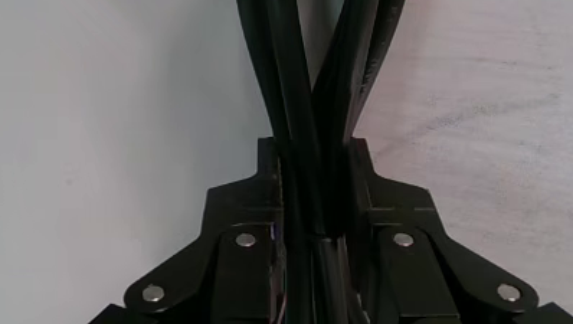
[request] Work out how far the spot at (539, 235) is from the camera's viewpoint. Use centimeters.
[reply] Around 17.5 cm.
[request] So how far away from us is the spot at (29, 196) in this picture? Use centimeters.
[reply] Around 22.7 cm.
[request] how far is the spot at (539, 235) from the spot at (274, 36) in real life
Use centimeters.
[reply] Around 9.3 cm.
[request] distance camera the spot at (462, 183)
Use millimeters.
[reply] Around 176 mm.
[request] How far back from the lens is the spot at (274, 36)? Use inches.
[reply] Around 5.6 in.
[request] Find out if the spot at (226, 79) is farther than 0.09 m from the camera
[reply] Yes.
